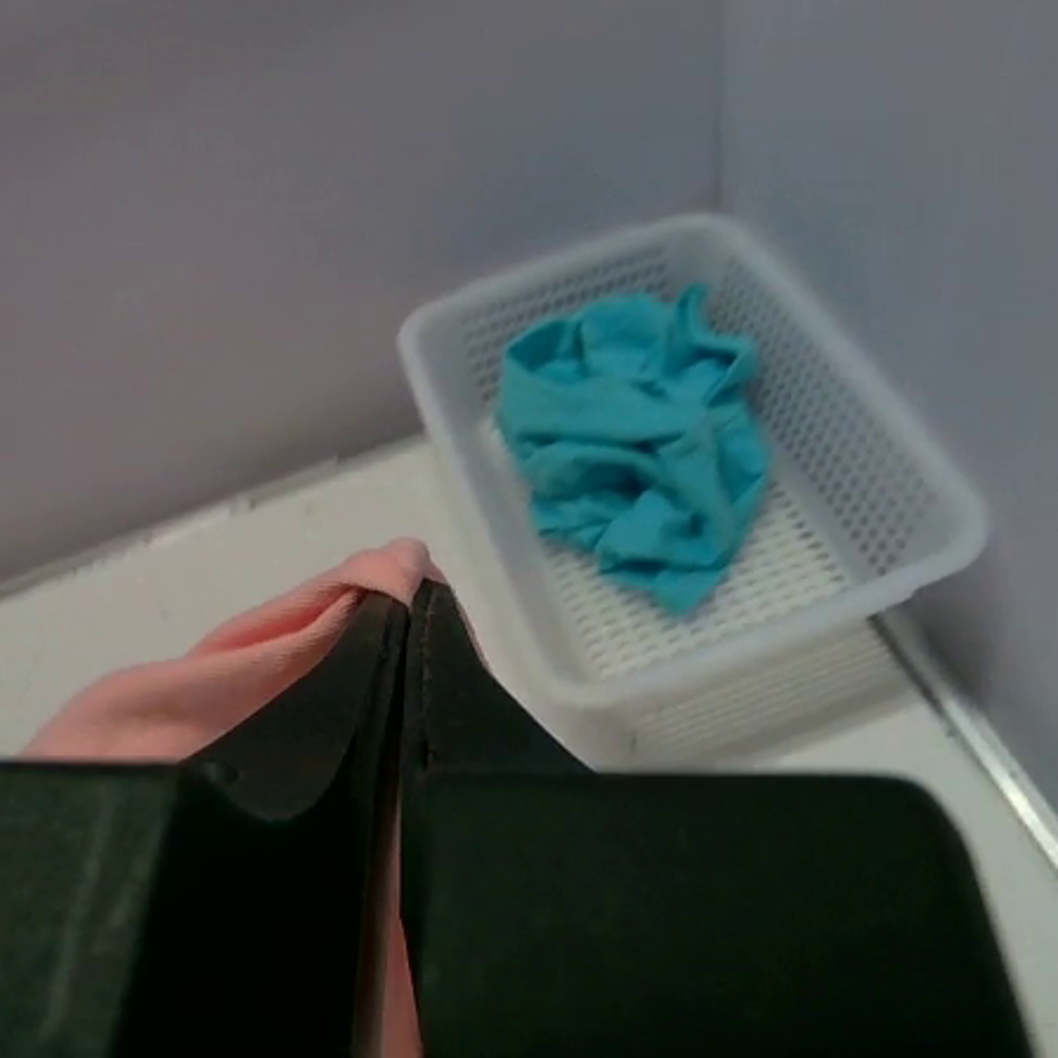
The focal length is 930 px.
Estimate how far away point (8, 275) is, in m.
0.57
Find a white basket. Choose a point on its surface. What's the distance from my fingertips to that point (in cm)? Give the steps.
Where the fingertips would meet: pixel (412, 608), depth ≈ 14.9 cm
White basket: pixel (872, 516), depth ≈ 57.3 cm
Forward = object depth - fingertip depth = 57.3 - 14.9 = 42.4 cm
Right of the fingertips ≈ 26.8 cm
Down from the fingertips ≈ -1.0 cm
Total distance = √(forward² + right² + down²) = √(42.4² + 26.8² + (-1.0)²) = 50.2 cm
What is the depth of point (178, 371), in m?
0.66
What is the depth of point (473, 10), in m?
0.54
